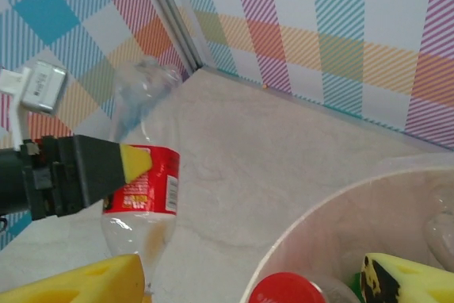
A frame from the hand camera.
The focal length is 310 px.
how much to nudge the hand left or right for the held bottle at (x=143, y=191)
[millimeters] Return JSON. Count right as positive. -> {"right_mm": -97}
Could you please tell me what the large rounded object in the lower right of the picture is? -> A white bin or tub
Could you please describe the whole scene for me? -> A dark gripper with a yellow tip is at a clear plastic bottle with a red label, above a pale surface. A rounded white container holding some items, including one with a red top, is at the lower right. Walls or panels with a colourful checked pattern stand behind, and yellow gripper fingers show along the bottom edge.
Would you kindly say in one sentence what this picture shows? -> The picture shows a gripper at a clear plastic bottle with a red label, near a white container of items and in front of colourful checked panels.
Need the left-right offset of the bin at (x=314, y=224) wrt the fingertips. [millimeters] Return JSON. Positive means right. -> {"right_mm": 45}
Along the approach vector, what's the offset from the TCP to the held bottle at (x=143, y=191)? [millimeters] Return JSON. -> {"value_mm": 172}
